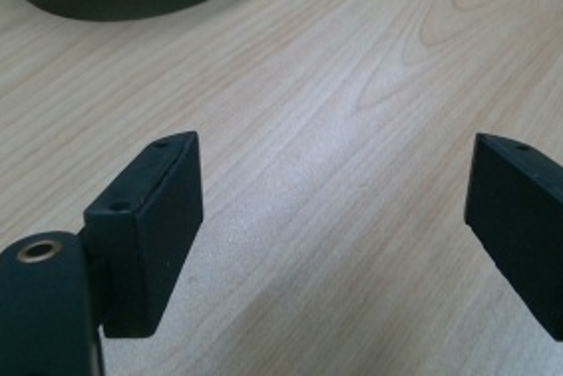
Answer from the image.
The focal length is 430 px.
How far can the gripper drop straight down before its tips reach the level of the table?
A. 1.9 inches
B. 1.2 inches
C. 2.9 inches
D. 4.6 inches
B
